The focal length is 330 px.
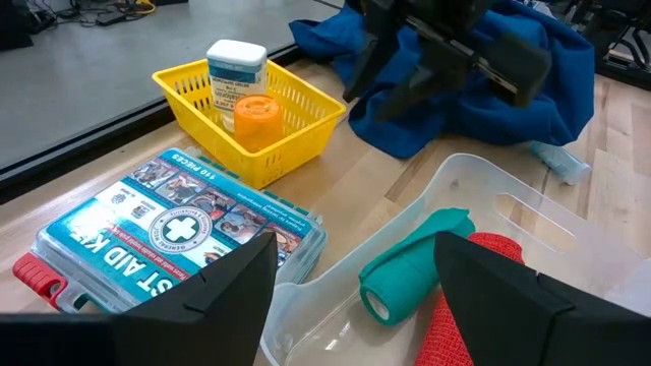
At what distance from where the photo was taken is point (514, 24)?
0.375 meters

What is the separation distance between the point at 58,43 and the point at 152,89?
828 mm

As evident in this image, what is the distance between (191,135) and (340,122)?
0.160 meters

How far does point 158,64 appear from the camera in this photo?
1999 millimetres

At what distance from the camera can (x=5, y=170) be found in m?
0.257

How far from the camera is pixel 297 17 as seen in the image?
283.4 cm

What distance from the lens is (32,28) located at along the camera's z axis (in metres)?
1.987

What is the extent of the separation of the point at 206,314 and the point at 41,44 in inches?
108.38

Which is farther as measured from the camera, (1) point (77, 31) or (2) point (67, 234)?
(1) point (77, 31)

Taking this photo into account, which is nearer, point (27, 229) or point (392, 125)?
point (27, 229)

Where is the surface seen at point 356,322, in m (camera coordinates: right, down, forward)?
(0.019, 0.091, 0.219)

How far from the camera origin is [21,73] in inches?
69.53

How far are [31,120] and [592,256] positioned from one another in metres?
2.068

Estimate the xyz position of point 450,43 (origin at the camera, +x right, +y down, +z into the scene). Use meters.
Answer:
(0.085, -0.100, 0.228)

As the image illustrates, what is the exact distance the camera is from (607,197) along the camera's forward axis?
347 millimetres

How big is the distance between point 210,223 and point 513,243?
19.6 centimetres

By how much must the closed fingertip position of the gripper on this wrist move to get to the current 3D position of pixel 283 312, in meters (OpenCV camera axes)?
(-0.036, 0.053, 0.078)

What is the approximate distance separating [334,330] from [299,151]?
0.496 ft

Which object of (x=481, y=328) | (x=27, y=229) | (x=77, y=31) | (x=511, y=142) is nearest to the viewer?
(x=481, y=328)

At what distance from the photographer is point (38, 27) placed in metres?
2.036

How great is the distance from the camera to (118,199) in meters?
0.207

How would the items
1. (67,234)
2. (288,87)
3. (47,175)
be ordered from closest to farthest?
1. (67,234)
2. (47,175)
3. (288,87)

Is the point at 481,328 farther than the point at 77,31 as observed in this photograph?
No

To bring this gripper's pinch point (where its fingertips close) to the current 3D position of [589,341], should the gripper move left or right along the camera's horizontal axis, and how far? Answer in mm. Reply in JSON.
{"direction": "right", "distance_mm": 31}

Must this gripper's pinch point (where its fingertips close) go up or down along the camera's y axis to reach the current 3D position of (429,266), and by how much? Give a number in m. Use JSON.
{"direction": "down", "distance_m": 0.032}

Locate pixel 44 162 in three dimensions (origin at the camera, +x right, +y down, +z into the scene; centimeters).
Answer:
(-23.1, -2.0, 26.5)

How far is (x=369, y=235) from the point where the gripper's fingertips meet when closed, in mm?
167
